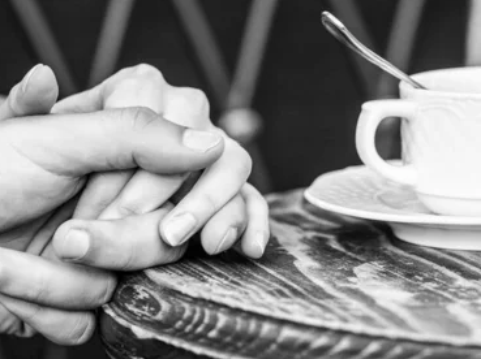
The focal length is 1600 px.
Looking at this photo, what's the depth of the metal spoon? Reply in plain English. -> The depth is 24.5 inches.
